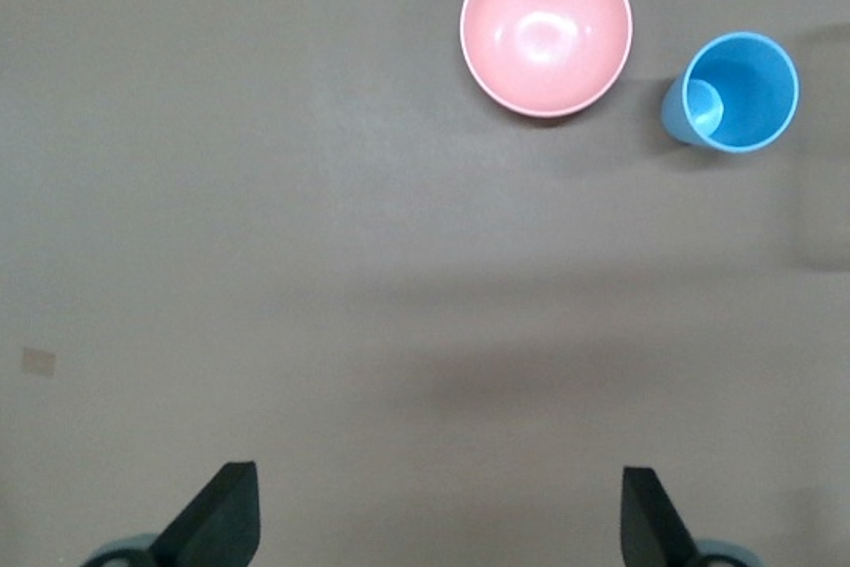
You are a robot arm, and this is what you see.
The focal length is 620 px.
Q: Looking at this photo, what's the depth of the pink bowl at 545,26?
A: about 51.9 centimetres
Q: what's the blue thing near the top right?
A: it's a blue cup.
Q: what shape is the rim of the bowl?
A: the rim of the bowl is round.
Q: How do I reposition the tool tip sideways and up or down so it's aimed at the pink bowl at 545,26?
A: right: 6.4 centimetres; up: 21.0 centimetres
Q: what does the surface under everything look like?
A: it's a plain, flat greyish surface with some soft shadows on it.
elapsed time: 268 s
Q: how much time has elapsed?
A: 268 seconds
